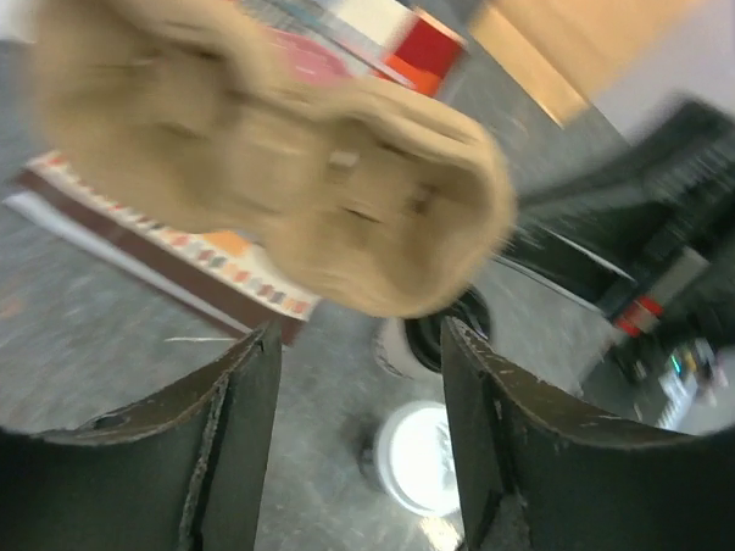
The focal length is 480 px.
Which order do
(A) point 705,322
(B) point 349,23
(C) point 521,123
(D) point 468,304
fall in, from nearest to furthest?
(D) point 468,304 < (A) point 705,322 < (B) point 349,23 < (C) point 521,123

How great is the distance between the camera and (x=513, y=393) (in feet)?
0.29

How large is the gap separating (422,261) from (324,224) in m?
0.05

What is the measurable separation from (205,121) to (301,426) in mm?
326

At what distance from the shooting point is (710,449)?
4.0cm

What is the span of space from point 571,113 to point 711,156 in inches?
23.31

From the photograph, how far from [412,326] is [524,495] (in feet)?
1.07

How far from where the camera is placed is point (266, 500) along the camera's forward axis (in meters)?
0.42

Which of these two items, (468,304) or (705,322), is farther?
(705,322)

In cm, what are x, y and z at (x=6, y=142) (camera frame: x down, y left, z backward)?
(-13.0, 35.3, -46.0)

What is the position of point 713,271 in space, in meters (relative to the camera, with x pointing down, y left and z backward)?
(-0.002, -0.156, -0.213)

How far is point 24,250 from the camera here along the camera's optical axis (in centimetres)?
43.1

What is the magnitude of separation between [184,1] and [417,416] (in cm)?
32.5

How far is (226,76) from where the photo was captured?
196mm

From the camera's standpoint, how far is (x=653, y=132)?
22.4cm

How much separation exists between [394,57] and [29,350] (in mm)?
565

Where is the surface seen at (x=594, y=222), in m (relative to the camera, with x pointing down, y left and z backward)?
(-0.025, -0.107, -0.225)

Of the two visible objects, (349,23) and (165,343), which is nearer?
(165,343)

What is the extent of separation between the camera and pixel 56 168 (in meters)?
0.46

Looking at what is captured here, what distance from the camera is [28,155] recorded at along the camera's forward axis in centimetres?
46.2

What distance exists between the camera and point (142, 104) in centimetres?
21.6

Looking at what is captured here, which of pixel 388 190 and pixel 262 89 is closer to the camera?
pixel 262 89

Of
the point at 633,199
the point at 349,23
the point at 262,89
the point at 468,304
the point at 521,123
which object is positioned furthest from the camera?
the point at 521,123
